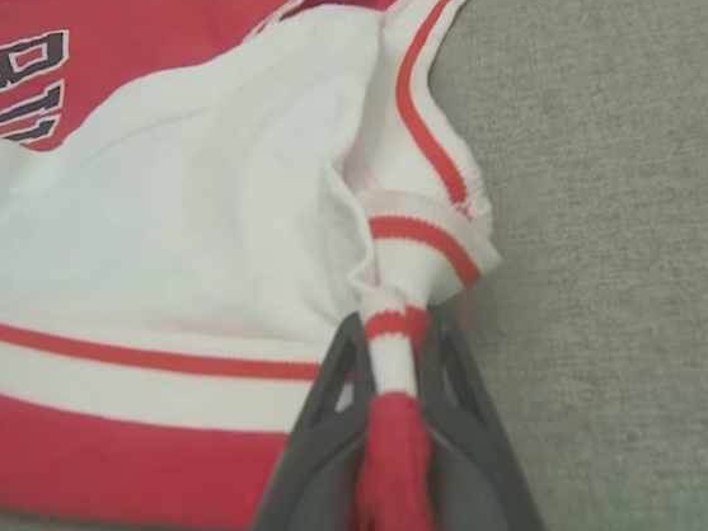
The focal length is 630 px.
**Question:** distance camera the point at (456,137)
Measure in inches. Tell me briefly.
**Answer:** In this image, the depth of the point at (456,137) is roughly 5.7 in.

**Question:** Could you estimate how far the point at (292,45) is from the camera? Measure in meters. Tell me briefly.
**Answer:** Measured from the camera, the point at (292,45) is 0.174 m away.

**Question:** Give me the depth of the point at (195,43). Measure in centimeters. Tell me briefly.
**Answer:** The point at (195,43) is at a depth of 21.2 cm.

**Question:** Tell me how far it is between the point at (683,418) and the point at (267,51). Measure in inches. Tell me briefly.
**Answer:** Measured point to point, the point at (683,418) and the point at (267,51) are 5.5 in apart.

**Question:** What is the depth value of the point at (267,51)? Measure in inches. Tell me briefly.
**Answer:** Looking through the camera, the point at (267,51) is about 7.0 in away.

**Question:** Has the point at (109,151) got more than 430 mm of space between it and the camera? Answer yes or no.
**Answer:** no

